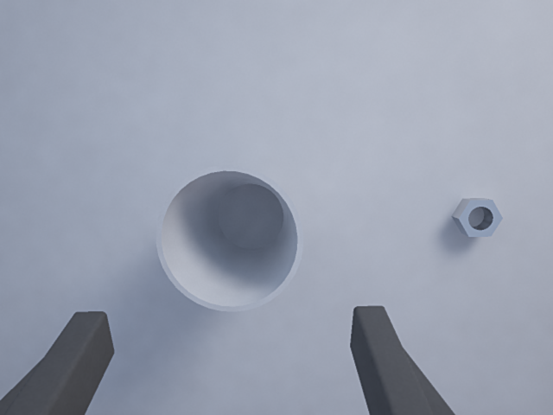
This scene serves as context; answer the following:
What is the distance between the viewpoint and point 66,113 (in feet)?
0.958

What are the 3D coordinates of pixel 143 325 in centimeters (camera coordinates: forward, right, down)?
(30.9, -10.7, 9.4)

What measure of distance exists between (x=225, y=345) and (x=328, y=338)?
82mm

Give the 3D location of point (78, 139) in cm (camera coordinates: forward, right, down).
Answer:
(29.4, -15.1, -5.2)

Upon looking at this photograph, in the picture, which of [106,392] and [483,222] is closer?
[483,222]

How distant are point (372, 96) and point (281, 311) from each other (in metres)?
0.174

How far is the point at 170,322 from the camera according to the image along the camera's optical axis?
0.307 m

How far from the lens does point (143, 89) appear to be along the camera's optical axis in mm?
286

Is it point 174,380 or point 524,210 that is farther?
point 174,380

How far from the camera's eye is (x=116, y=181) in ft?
0.970

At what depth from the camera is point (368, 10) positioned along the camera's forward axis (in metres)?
0.268

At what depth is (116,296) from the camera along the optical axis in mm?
307

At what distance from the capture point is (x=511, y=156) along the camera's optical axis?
27.3 centimetres

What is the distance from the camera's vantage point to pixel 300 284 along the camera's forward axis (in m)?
0.295

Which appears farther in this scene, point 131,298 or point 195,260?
point 131,298

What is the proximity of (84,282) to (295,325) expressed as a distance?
0.561 feet

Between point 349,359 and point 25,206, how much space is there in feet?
0.921
